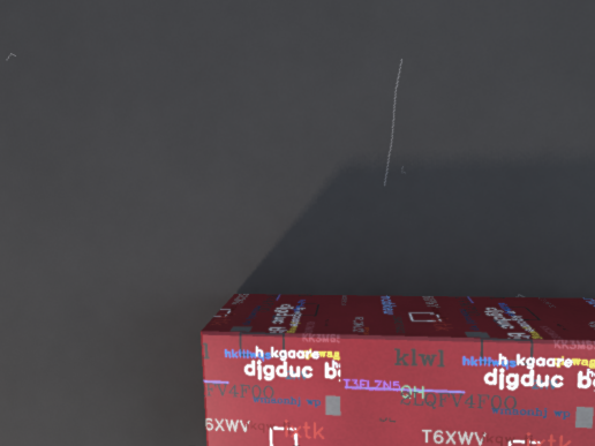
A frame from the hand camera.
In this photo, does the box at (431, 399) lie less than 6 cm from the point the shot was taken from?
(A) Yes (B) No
(B) No
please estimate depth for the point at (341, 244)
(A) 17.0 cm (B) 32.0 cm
(A) 17.0 cm
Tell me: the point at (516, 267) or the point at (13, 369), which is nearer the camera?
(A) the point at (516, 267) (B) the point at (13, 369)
(A) the point at (516, 267)
